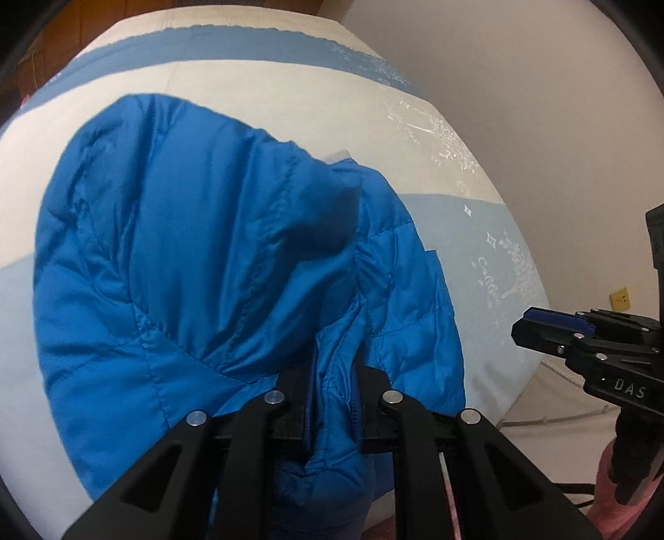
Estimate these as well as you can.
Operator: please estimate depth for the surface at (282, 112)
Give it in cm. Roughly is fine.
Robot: 28 centimetres
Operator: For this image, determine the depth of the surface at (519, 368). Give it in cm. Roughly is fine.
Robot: 29 centimetres
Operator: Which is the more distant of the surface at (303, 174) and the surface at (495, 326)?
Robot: the surface at (495, 326)
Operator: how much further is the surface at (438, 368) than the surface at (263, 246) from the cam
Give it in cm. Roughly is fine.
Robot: 7 centimetres
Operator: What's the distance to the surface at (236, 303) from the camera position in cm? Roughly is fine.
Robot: 9 centimetres
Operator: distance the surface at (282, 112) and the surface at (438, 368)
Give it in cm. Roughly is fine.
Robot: 33 centimetres
